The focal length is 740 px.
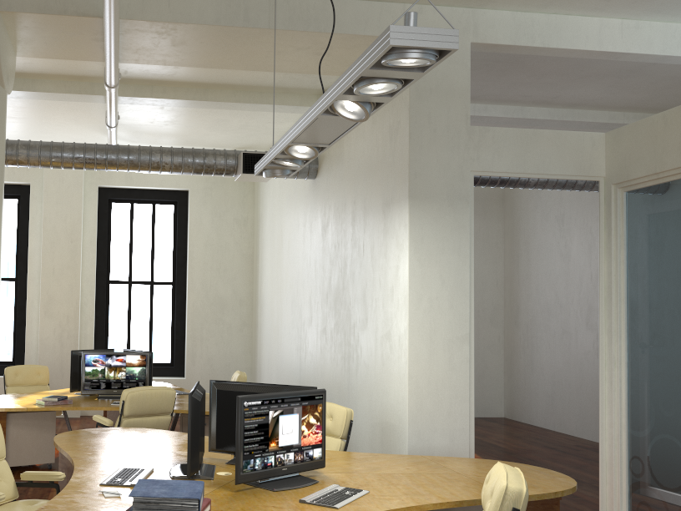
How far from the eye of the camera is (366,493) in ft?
14.3

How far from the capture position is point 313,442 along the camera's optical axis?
471cm

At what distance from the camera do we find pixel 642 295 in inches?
261

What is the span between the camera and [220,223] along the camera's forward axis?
508 inches

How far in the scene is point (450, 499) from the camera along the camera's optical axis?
434cm

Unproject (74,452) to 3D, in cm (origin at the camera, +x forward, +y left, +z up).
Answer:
(508, 190, -142)

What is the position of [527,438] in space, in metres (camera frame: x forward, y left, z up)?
(11.73, -2.74, -2.75)

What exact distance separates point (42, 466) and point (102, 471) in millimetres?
3942

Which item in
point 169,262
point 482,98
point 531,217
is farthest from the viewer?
point 169,262

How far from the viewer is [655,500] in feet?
20.9

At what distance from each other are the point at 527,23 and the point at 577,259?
6181 mm

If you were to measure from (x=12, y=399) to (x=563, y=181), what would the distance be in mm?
7328

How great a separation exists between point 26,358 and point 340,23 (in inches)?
327

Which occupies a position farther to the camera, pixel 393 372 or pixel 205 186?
pixel 205 186

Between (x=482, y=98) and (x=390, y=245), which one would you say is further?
(x=482, y=98)

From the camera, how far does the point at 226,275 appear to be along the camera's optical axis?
42.2 ft

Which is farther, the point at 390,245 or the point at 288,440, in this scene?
the point at 390,245

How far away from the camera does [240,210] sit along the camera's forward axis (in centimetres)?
1303

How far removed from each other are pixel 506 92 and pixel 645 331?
3.75m

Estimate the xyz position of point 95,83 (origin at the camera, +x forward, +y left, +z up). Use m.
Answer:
(8.33, 2.83, 2.02)

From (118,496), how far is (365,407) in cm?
368

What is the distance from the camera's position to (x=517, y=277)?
14.0 metres

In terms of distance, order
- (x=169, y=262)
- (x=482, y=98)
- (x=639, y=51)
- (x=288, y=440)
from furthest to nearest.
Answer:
1. (x=169, y=262)
2. (x=482, y=98)
3. (x=639, y=51)
4. (x=288, y=440)
